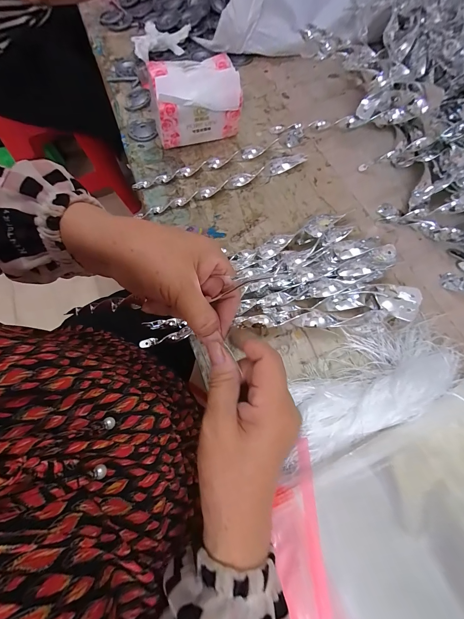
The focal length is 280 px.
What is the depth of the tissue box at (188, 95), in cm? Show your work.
Edges: (152, 106), (242, 91)
Physical size ≈ 14.6 cm
Apparent size = √((242 − 152)² + (106 − 91)²) = 91 px
Depth = focal length × physical size / apparent size = 280 × 14.6 / 91 = 44.9 cm
